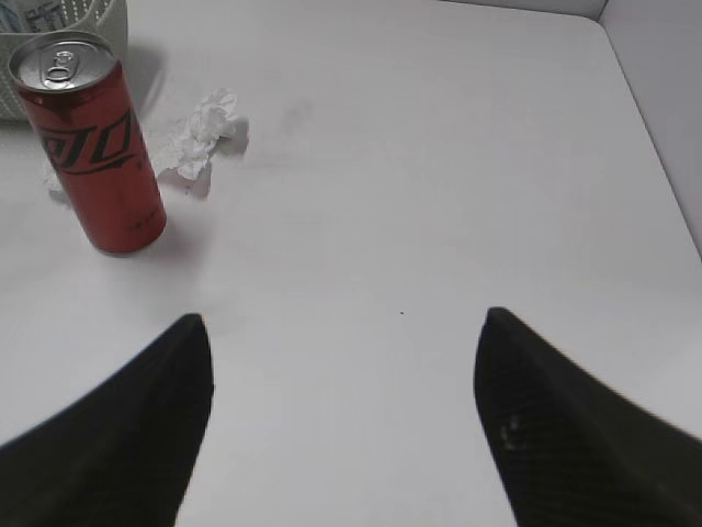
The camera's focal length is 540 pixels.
**Question:** The gripper tips — how far from the basket at (101,17), in centimeters? Leave out the unit.
**Answer:** 42.2

